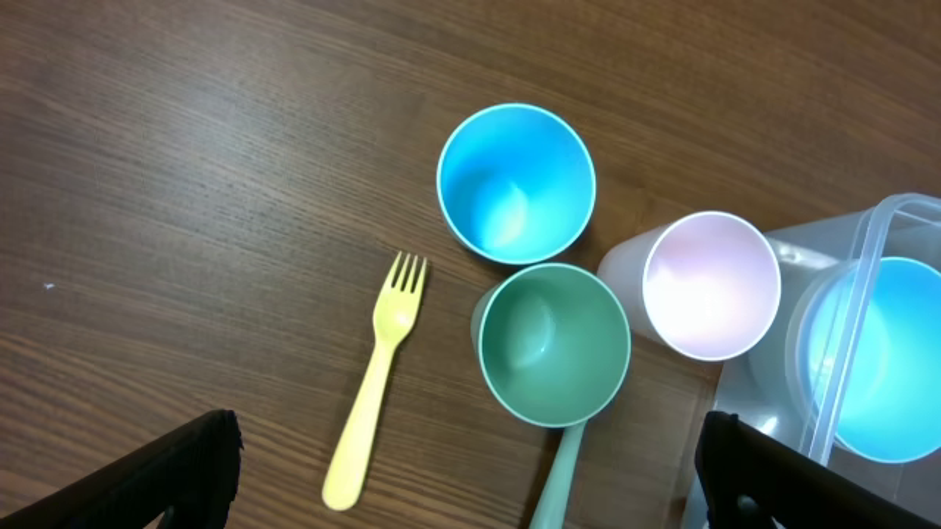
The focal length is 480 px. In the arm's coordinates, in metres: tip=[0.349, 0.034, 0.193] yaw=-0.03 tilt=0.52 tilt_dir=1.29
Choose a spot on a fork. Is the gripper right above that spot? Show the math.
Fork: pixel (400, 294)
Going straight down, the gripper lands at: (422, 332)
Gap right in the picture ≈ -0.014 m
Gap up in the picture ≈ 0.025 m
Picture right, in the arm's axes = (cos(yaw), sin(yaw)) = (cos(-0.03), sin(-0.03)) = (1.000, -0.030)
Picture up, in the arm's axes = (-sin(yaw), cos(yaw)) = (0.030, 1.000)
Move = gap right * picture right + gap up * picture up = -0.014 * (1.000, -0.030) + 0.025 * (0.030, 1.000) = (-0.013, 0.025) m
Goal = tip + move = (0.349, 0.034) + (-0.013, 0.025) = (0.336, 0.059) m
Distance to move = sqrt((-0.013)^2 + 0.025^2) = 0.028 m
Lined up (within 0.02 m)? 0.028 >= 0.02, so no
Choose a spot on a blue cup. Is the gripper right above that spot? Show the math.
Blue cup: pixel (515, 163)
Going straight down, the gripper lands at: (422, 332)
Gap right in the picture ≈ 0.052 m
Gap up in the picture ≈ 0.104 m
Picture right, in the arm's axes = (cos(yaw), sin(yaw)) = (cos(-0.03), sin(-0.03)) = (1.000, -0.030)
Picture up, in the arm's axes = (-sin(yaw), cos(yaw)) = (0.030, 1.000)
Move = gap right * picture right + gap up * picture up = 0.052 * (1.000, -0.030) + 0.104 * (0.030, 1.000) = (0.055, 0.102) m
Goal = tip + move = (0.349, 0.034) + (0.055, 0.102) = (0.404, 0.136) m
Distance to move = sqrt(0.055^2 + 0.102^2) = 0.116 m
Lined up (within 0.02 m)? 0.116 >= 0.02, so no
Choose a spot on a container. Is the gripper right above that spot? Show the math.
Container: pixel (844, 243)
Going straight down, the gripper lands at: (422, 332)
Gap right in the picture ≈ 0.223 m
Gap up in the picture ≈ 0.056 m
Picture right, in the arm's axes = (cos(yaw), sin(yaw)) = (cos(-0.03), sin(-0.03)) = (1.000, -0.030)
Picture up, in the arm's axes = (-sin(yaw), cos(yaw)) = (0.030, 1.000)
Move = gap right * picture right + gap up * picture up = 0.223 * (1.000, -0.030) + 0.056 * (0.030, 1.000) = (0.225, 0.049) m
Goal = tip + move = (0.349, 0.034) + (0.225, 0.049) = (0.574, 0.083) m
Distance to move = sqrt(0.225^2 + 0.049^2) = 0.230 m
Lined up (within 0.02 m)? 0.230 >= 0.02, so no
